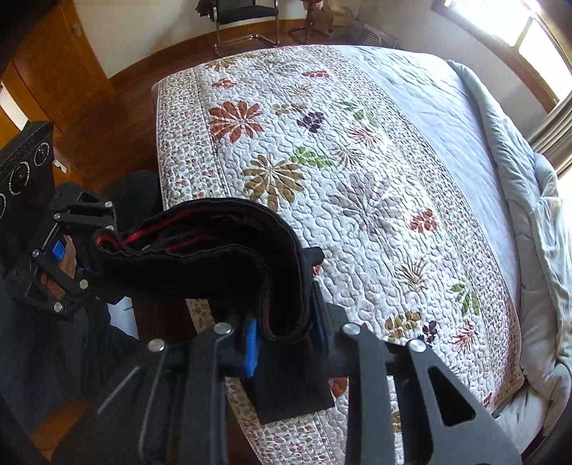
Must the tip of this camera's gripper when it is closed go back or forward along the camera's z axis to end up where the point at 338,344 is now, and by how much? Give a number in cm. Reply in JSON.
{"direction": "back", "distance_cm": 5.5}

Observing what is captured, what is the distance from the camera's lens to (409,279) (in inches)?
16.12

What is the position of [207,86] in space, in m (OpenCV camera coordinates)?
(-0.266, -0.493, 0.569)

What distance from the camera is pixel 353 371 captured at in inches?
2.38

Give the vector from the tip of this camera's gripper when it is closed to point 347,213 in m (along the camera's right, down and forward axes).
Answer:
(0.126, -0.082, 0.326)

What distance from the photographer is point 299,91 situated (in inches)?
22.66

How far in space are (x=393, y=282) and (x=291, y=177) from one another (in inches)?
12.34

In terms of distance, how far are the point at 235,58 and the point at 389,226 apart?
825mm

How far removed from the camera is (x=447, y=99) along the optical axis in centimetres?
68.5

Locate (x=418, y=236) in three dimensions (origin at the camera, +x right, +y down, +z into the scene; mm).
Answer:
(306, 3, 449)

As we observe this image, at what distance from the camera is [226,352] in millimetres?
67

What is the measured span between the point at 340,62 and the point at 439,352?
3.370 feet

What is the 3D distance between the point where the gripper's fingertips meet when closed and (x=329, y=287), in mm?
293

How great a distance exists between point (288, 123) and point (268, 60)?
39.0 centimetres

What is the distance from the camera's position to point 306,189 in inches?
18.51

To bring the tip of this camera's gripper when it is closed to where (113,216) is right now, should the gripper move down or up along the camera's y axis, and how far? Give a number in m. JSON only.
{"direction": "up", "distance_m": 0.051}

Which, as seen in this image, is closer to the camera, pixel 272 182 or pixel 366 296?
pixel 366 296

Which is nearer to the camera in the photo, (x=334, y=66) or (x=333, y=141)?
(x=333, y=141)

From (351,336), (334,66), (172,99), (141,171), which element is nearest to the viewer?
(351,336)

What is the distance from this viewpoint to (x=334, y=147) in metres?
0.516

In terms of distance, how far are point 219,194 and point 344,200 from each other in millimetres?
274

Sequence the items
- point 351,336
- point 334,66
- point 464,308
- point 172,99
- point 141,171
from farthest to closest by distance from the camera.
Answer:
1. point 334,66
2. point 172,99
3. point 141,171
4. point 464,308
5. point 351,336

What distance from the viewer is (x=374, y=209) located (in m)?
0.459

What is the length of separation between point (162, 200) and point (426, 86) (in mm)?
1164

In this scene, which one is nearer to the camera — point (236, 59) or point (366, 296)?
point (366, 296)

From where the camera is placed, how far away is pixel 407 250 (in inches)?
17.02

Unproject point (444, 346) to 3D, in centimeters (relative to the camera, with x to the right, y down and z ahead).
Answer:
(35.7, 25.3, 35.4)
